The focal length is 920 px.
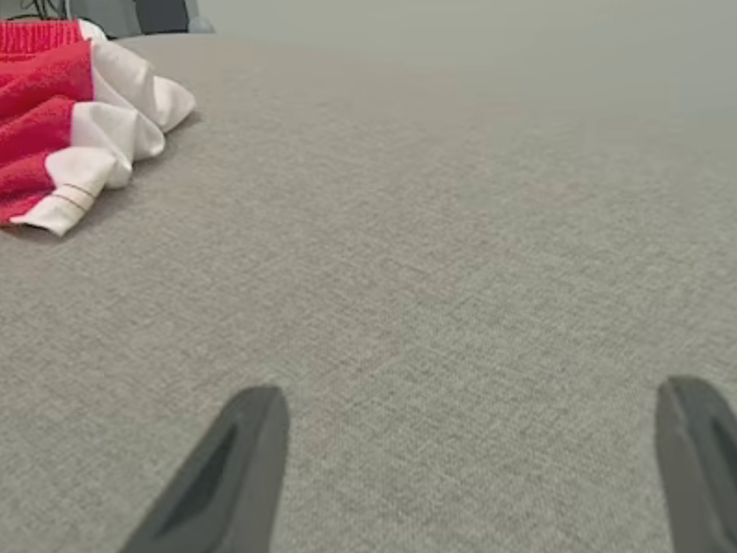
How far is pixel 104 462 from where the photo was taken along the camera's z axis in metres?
0.19

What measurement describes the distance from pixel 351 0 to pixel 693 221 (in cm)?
68.8

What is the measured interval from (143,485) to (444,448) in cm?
5.9

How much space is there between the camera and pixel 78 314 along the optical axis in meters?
0.24

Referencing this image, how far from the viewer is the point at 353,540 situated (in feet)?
0.53

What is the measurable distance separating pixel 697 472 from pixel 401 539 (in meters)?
0.09

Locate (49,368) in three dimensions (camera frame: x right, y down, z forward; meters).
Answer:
(-0.075, 0.022, 0.225)

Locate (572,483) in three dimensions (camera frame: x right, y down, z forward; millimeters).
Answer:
(38, 38, 165)

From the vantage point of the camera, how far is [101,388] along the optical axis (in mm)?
213

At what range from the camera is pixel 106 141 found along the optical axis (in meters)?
0.31

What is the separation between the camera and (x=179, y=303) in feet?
0.79

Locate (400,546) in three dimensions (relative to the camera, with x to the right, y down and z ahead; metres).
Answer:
(0.005, 0.047, 0.158)

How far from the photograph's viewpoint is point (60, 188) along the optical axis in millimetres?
287

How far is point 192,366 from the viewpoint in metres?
0.21

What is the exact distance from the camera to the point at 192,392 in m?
0.21

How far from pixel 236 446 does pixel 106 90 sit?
25.0 centimetres
